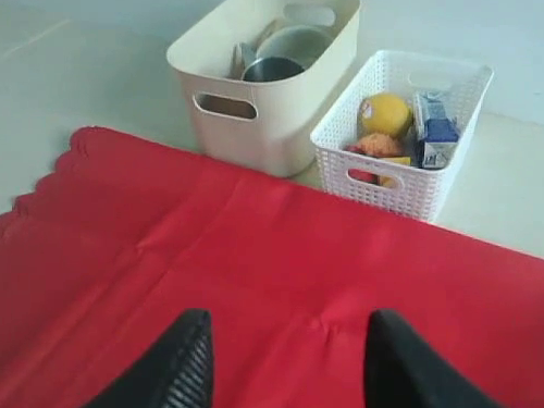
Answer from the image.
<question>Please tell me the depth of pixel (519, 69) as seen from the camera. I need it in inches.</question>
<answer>25.2</answer>
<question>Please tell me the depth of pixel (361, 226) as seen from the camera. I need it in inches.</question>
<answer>22.0</answer>
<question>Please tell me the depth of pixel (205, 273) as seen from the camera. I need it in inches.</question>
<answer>21.4</answer>
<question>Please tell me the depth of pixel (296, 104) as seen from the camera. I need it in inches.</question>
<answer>22.4</answer>
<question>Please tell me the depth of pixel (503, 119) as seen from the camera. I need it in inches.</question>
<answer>26.8</answer>
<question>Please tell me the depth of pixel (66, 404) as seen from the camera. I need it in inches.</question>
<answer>18.0</answer>
